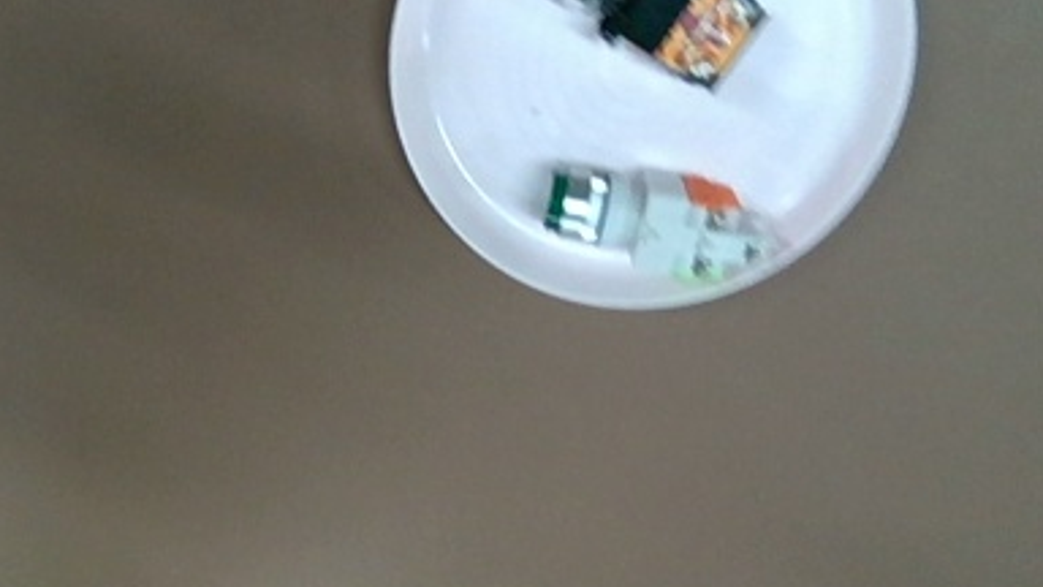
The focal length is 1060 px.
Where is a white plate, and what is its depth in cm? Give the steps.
Position in the image: (511, 91)
Endpoints: (392, 50), (913, 50)
Span in the image = 913 − 392 = 521 px
Actual span ≈ 18.5 cm
Depth = focal length × actual span ÷ span in the image = 1060 × 18.5 ÷ 521 = 37.6 cm
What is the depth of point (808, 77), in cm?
38.1
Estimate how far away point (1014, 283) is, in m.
0.404
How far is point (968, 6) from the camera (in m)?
0.369
